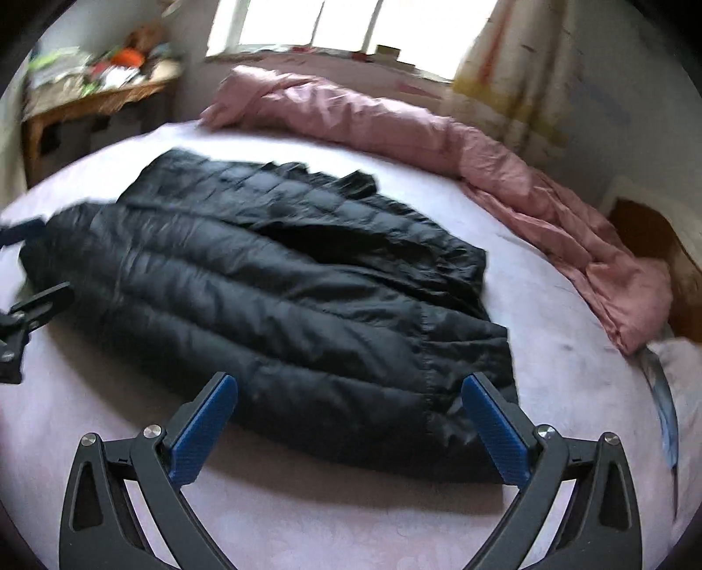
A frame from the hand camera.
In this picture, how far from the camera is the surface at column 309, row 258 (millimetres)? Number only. 239
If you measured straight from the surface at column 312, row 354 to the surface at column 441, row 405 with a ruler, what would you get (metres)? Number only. 0.085
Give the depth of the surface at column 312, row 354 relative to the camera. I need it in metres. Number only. 0.155
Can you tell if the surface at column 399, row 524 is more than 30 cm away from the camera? no
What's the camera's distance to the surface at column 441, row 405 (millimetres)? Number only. 150
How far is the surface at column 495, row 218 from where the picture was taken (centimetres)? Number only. 63.3
